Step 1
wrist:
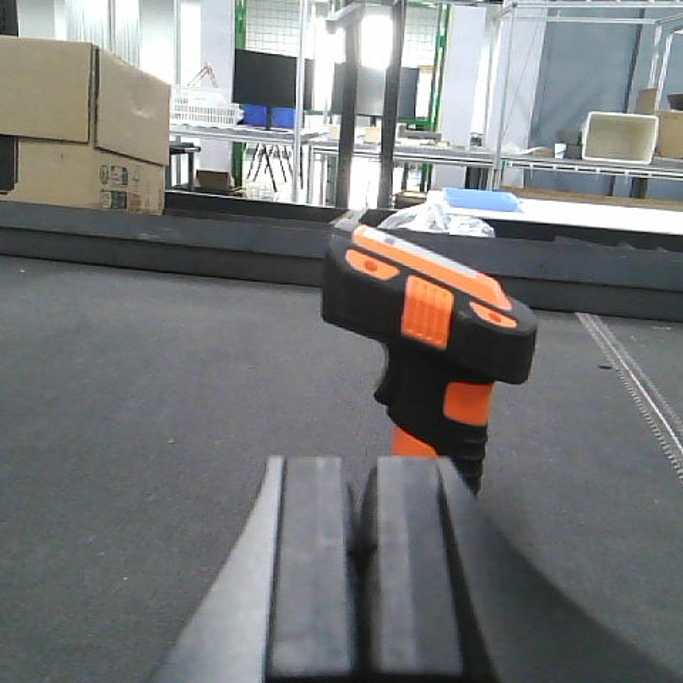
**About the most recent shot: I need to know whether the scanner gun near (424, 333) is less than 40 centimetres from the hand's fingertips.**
Yes

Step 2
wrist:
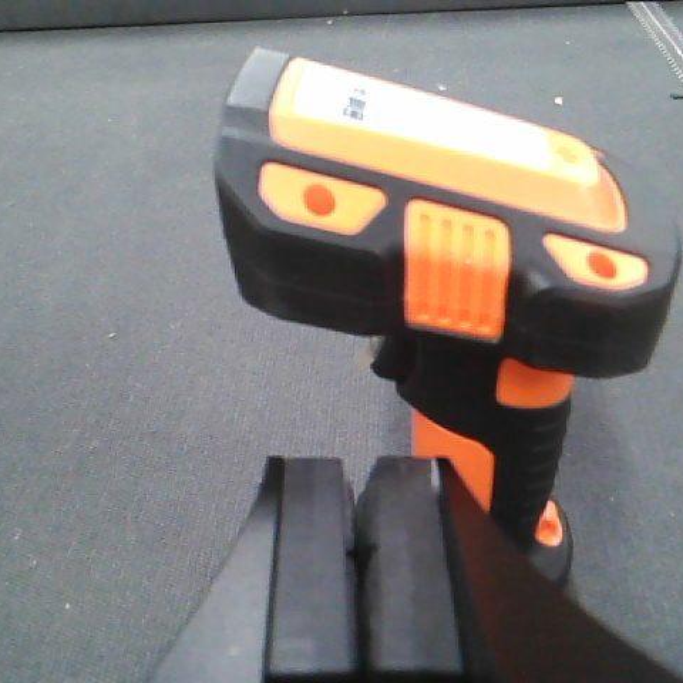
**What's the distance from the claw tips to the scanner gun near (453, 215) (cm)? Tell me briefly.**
5.7 centimetres.

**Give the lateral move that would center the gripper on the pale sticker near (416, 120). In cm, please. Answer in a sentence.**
That's 1.2 centimetres to the right.

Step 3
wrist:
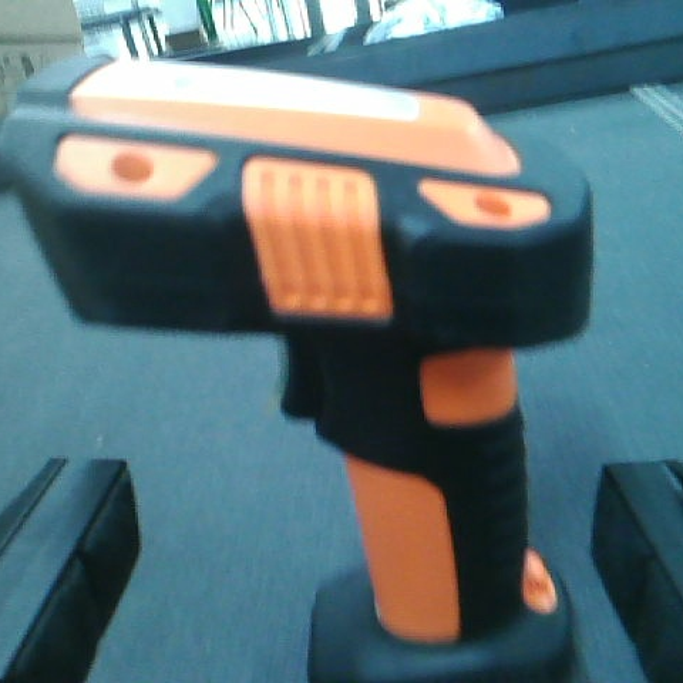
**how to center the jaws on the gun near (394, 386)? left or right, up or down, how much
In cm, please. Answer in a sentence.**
Adjust 0.7 centimetres to the right and 0.7 centimetres up.

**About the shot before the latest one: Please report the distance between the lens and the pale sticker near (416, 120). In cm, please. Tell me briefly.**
Looks like 15.2 centimetres.

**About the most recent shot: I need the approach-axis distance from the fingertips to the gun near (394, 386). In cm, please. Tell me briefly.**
About 2.7 centimetres along the axis.

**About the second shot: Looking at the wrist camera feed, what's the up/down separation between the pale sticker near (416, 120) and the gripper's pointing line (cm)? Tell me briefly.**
Around 5.7 centimetres up, I think.

